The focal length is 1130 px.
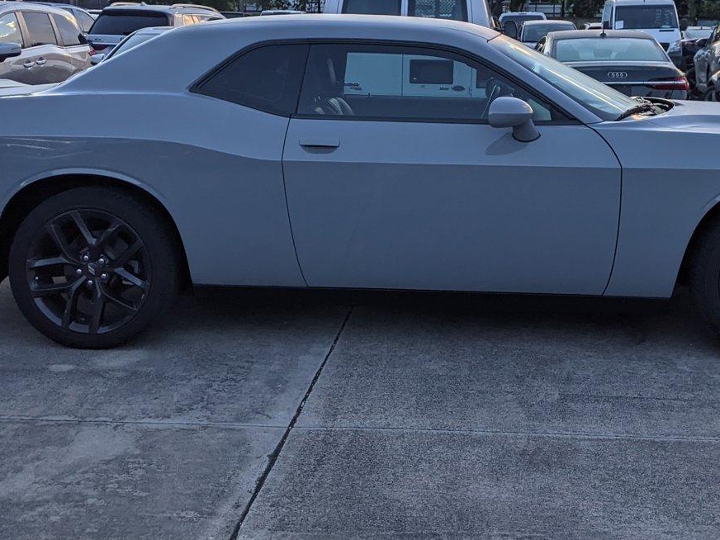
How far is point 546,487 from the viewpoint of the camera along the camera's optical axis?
377 cm

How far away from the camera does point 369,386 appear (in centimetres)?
476

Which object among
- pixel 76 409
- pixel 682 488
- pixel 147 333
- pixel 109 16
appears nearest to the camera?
pixel 682 488

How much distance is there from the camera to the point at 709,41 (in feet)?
78.0

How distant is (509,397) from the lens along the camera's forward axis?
4623mm

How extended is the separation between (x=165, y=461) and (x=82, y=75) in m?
2.20

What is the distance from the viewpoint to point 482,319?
5.70 m

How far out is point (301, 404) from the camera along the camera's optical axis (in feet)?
15.0

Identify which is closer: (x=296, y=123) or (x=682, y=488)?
(x=682, y=488)

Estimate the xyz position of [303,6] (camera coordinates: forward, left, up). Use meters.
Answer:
(42.06, 2.13, 9.91)

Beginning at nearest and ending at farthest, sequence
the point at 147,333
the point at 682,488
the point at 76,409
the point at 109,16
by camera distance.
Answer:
the point at 682,488, the point at 76,409, the point at 147,333, the point at 109,16

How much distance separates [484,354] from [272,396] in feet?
3.48

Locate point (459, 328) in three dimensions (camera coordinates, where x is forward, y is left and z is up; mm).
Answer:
(5566, -491, -285)

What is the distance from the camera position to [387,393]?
4675mm

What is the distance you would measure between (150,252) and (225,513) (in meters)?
1.83

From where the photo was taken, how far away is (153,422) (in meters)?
4.41

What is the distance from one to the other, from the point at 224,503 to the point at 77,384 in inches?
56.3

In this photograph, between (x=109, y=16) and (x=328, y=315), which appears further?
(x=109, y=16)

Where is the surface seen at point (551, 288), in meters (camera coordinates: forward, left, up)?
(5.03, -0.86, -0.08)

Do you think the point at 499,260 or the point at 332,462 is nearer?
the point at 332,462

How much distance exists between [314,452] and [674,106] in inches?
112

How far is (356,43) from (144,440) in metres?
2.06

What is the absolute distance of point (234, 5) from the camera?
52.3 metres
